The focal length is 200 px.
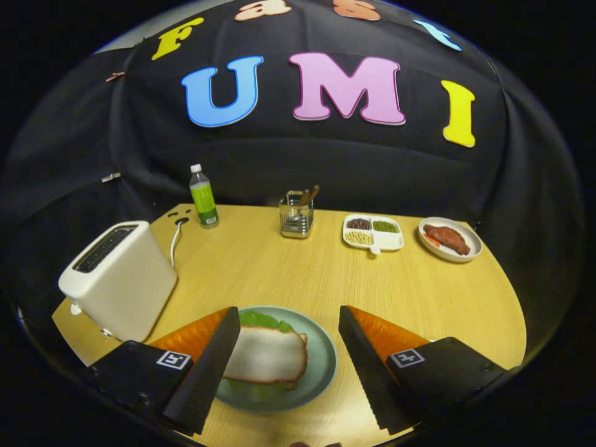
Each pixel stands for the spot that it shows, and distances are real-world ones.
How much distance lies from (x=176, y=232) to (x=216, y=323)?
53.3 cm

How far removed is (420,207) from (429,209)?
0.143 ft

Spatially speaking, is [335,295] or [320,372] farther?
[335,295]

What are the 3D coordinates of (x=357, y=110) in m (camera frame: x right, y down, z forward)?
(0.182, -0.398, 0.516)

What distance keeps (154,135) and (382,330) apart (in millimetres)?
1000

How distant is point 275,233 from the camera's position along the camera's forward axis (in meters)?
0.548

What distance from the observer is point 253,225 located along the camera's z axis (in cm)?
59.2

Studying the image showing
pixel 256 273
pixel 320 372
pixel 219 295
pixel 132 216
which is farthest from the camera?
pixel 132 216

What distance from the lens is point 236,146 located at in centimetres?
63.9

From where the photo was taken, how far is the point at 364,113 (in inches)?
20.34

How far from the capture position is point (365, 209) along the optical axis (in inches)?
27.18

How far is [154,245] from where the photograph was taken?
30.0 centimetres

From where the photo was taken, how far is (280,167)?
2.163ft

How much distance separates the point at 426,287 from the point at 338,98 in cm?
62.3

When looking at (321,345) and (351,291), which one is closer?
(321,345)

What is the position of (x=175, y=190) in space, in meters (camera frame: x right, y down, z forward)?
(-0.543, -0.173, 0.781)

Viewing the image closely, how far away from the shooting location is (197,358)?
0.223ft

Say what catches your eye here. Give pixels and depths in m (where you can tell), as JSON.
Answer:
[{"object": "green-labelled bottle", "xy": [203, 197], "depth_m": 0.540}, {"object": "green-grey plate", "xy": [320, 363], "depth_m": 0.204}, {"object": "white toaster", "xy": [117, 279]}, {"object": "metal utensil holder", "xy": [297, 216], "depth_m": 0.509}]
